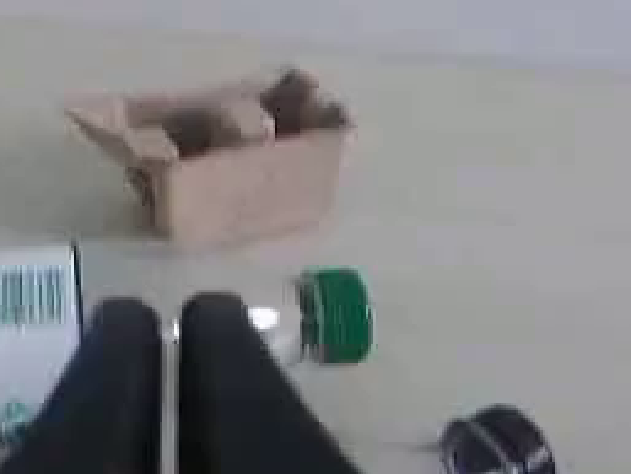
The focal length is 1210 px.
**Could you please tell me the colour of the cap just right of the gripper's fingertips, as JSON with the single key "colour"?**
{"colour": "green"}

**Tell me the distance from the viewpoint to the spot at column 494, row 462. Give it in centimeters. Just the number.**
36.8

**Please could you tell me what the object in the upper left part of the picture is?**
It is a small, open brown cardboard box.

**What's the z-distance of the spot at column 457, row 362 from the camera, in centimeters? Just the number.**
46.3

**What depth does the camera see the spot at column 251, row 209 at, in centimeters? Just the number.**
51.9

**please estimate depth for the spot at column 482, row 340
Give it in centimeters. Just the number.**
47.5

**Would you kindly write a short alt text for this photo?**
Two black gripper fingers reach towards a green-capped item lying on a pale surface, with an open cardboard box behind it.

